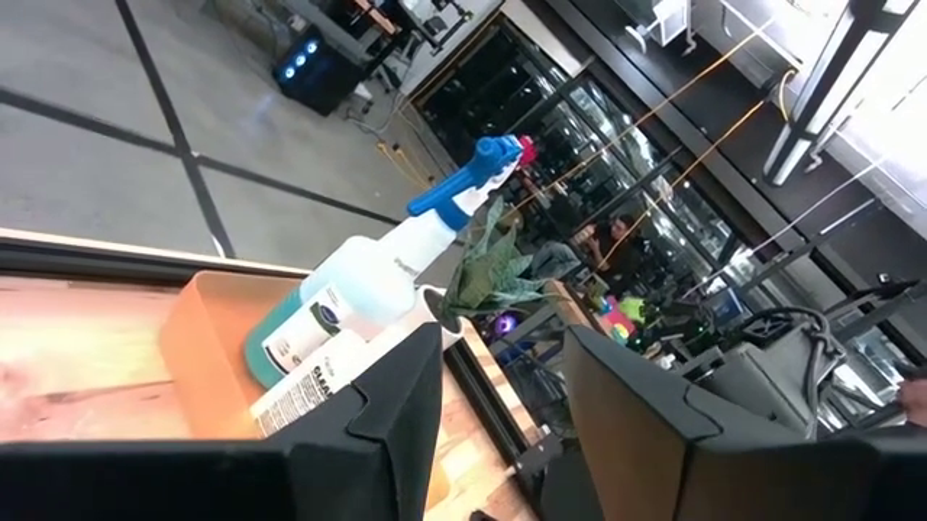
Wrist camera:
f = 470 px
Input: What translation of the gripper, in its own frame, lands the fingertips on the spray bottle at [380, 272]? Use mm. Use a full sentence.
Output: Move the gripper 84 millimetres to the left, 87 millimetres down and 276 millimetres forward.
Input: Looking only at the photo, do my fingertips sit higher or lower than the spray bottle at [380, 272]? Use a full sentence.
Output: In the photo, the fingertips appear lower than the spray bottle at [380, 272].
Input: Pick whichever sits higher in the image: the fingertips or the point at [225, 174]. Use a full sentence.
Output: The point at [225, 174] is higher in the image.
